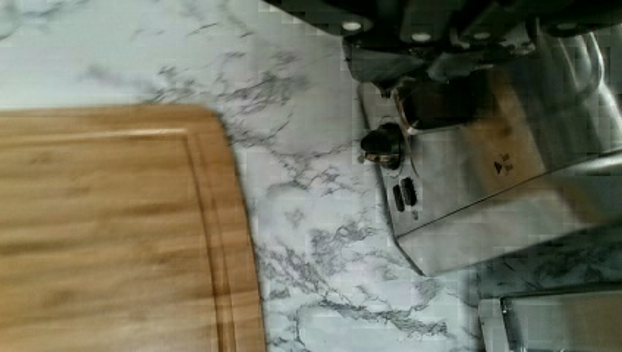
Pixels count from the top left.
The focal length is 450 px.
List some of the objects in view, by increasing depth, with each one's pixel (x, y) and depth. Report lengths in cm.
1. stainless steel toaster: [539, 159], 17.0 cm
2. wooden cutting board: [122, 228], 26.4 cm

